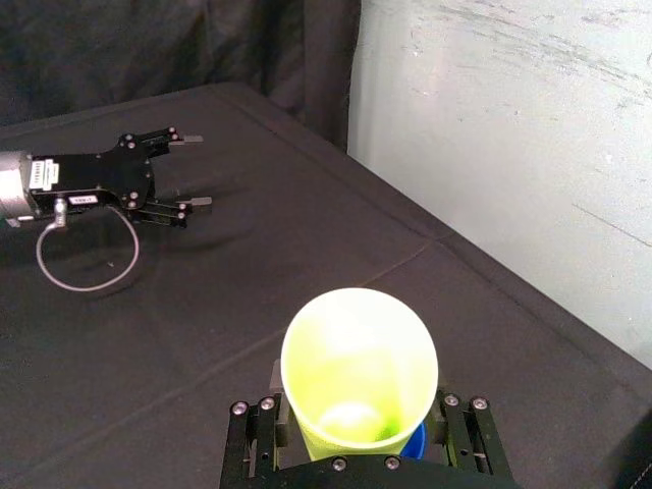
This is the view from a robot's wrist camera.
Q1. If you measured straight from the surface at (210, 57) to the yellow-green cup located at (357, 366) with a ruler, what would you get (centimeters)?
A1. About 74.2 centimeters

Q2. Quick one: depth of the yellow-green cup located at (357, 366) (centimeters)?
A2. About 18.2 centimeters

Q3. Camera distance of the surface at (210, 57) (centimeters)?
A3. About 74.9 centimeters

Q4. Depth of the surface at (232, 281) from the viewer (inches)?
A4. About 16.6 inches

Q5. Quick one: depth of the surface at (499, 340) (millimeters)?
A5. About 377 millimeters

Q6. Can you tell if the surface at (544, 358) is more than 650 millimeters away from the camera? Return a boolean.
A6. False

